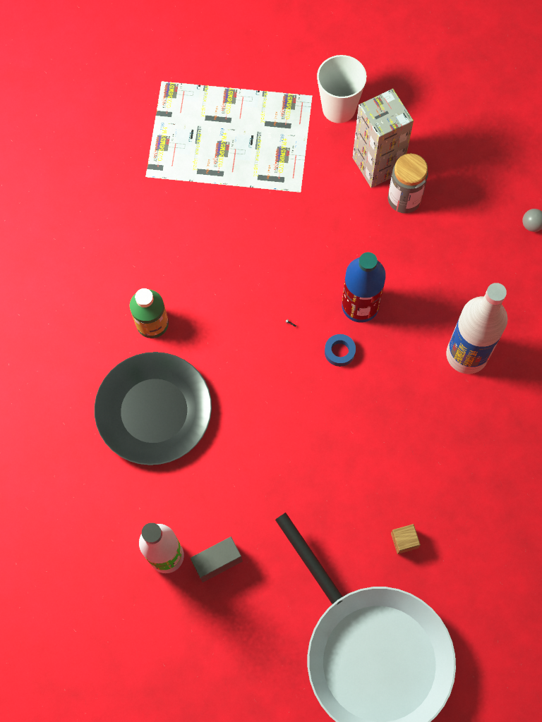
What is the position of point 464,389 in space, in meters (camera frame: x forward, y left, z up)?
(2.040, -0.345, -0.051)

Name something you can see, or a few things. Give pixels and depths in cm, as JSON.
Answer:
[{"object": "cup", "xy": [341, 83], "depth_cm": 219.7}, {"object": "bottle", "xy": [149, 313], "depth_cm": 198.2}]

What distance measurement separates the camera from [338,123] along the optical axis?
2.212 metres

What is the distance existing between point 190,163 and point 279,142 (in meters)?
0.177

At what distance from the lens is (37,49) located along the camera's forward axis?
227.2 centimetres

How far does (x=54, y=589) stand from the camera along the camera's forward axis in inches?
76.29

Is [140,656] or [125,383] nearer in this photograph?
[140,656]

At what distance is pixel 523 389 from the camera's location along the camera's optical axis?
2.039 metres

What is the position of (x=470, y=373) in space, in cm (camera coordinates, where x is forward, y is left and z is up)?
(204.6, -35.6, -2.2)

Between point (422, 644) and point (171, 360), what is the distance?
652 millimetres

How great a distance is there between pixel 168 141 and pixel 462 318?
70.1 centimetres

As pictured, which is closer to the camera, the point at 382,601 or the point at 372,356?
the point at 382,601

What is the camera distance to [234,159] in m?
2.189

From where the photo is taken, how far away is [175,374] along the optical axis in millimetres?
2045

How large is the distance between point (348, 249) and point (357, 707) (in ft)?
2.679

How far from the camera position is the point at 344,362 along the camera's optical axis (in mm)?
2039

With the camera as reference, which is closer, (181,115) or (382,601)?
(382,601)

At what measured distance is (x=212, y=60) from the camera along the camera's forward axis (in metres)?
2.259
